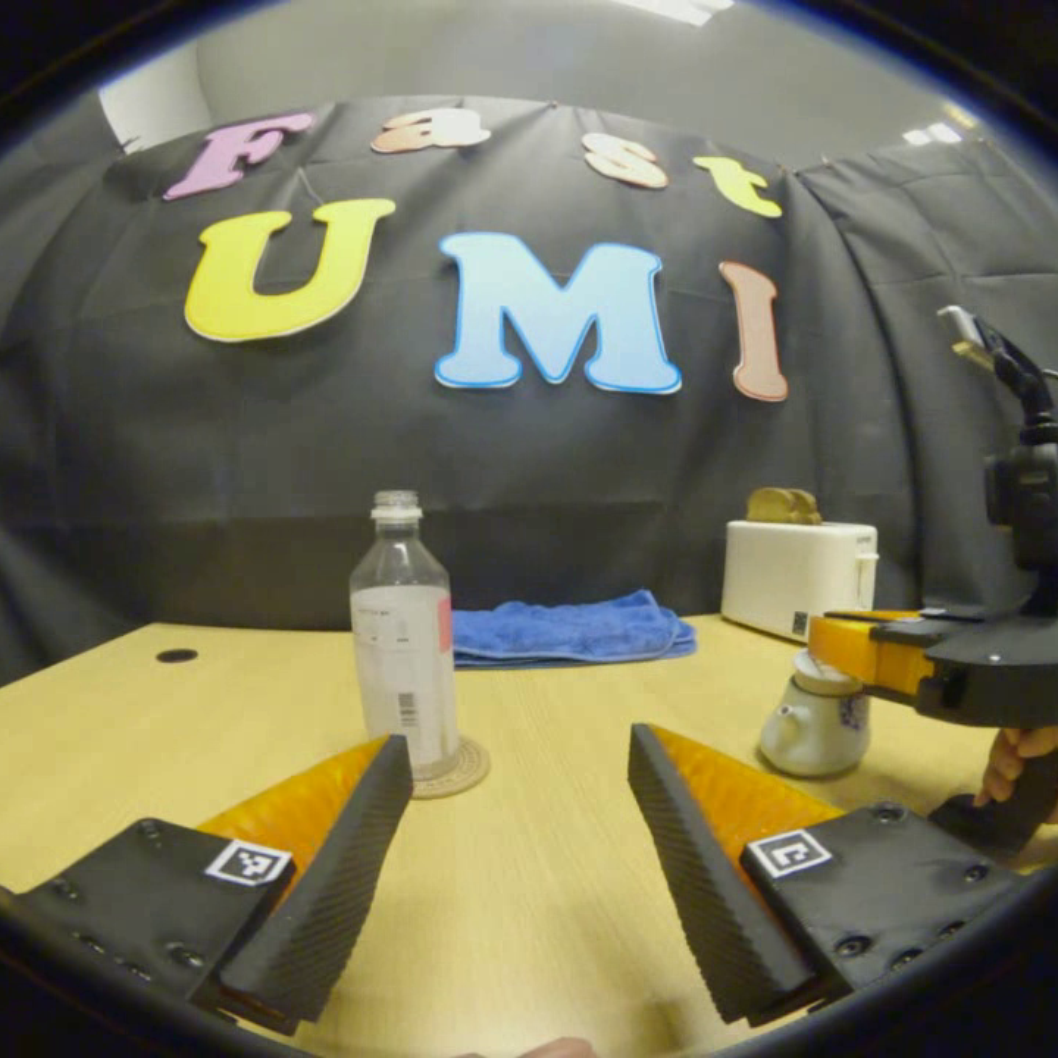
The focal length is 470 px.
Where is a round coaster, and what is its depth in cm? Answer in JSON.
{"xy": [460, 776], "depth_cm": 29.1}
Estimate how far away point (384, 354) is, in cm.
62.4
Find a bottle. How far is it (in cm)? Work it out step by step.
Pixel: (401, 582)
Endpoints: (355, 637), (450, 631)
Size in the image = sqrt((450 - 355)^2 + (637 - 631)^2) = 95 px
Physical size: about 6.1 cm
Distance = focal length * physical size / size in the image = 470 * 6.1 / 95 = 30.2 cm
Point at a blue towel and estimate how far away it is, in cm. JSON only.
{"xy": [623, 629], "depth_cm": 58.1}
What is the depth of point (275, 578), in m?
0.636
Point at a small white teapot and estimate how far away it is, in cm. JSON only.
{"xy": [813, 739], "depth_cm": 22.2}
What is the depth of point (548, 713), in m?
0.407
